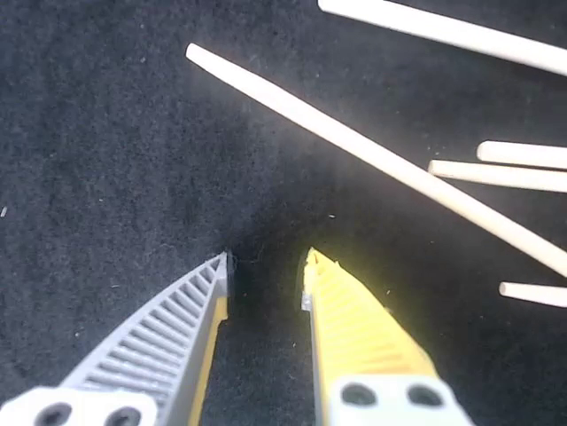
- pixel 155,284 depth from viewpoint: 104mm
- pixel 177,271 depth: 103mm
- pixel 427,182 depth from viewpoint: 95mm
